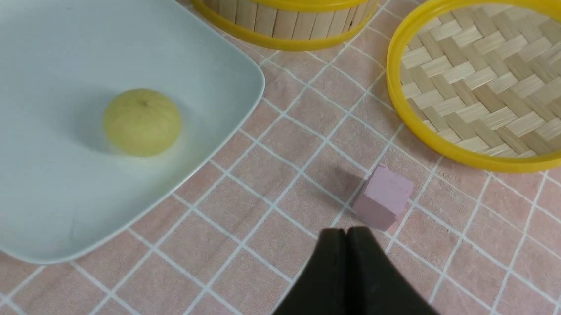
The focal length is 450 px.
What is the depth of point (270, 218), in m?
0.364
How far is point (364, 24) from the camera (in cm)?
49.5
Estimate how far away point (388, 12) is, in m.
0.526
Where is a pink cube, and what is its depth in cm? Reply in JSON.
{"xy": [384, 197], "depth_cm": 35.7}
